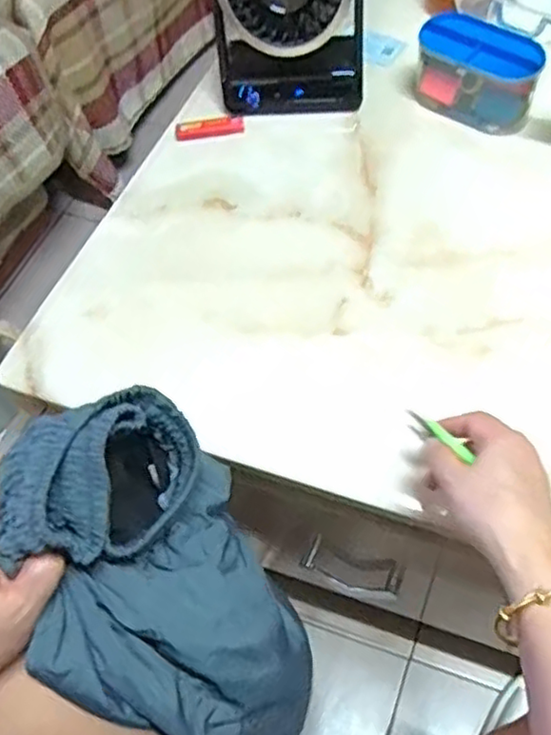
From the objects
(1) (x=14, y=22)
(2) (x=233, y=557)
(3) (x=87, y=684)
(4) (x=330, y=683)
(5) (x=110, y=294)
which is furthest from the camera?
(1) (x=14, y=22)

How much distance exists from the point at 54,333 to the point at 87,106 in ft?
2.502

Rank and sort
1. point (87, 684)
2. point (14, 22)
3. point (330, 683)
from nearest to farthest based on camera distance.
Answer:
1. point (87, 684)
2. point (330, 683)
3. point (14, 22)

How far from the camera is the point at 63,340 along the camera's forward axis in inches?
25.28

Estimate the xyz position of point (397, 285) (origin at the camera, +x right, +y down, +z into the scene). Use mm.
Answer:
(121, -80, 653)

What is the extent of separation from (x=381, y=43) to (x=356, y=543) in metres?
0.663

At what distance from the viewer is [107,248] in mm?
704

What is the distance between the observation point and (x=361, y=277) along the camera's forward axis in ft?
2.164

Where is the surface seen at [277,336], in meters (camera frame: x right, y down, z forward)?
(0.003, -0.029, 0.639)

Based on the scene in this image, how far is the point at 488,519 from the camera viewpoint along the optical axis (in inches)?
15.21

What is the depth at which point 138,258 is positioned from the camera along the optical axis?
2.269ft

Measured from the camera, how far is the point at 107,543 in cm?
39.8

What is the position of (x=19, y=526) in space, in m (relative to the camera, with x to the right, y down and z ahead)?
(-0.145, 0.091, 0.376)

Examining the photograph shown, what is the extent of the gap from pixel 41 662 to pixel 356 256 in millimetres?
464

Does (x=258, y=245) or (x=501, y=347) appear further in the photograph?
(x=258, y=245)

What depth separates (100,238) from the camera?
720 mm

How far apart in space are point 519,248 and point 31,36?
2.889 ft

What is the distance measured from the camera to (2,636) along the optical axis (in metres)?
0.381

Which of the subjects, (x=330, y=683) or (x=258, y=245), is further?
(x=330, y=683)

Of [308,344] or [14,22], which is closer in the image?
[308,344]

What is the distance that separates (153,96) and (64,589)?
4.272 ft

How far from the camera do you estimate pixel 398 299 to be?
64.4 cm

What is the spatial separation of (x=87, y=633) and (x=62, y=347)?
0.304 metres
